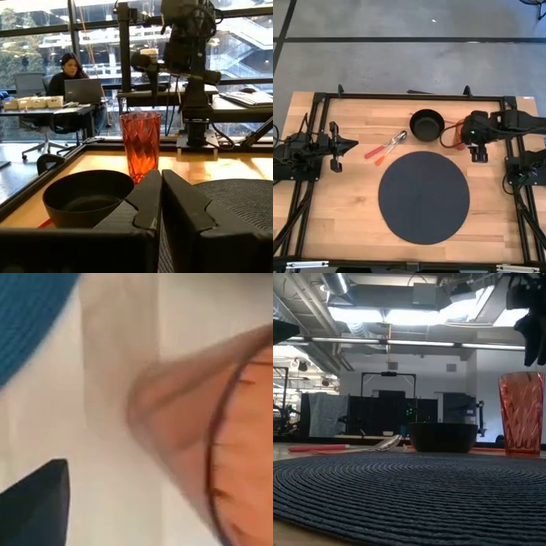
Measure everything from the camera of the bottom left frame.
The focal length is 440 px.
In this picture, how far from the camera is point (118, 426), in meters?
The camera is 0.270 meters from point (118, 426).
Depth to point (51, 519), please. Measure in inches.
It's roughly 3.8 inches from the lens.
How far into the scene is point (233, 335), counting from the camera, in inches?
About 11.2 inches from the camera.
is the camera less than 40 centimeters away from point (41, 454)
Yep
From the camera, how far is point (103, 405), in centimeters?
26.7 centimeters.
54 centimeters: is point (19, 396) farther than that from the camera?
Nope
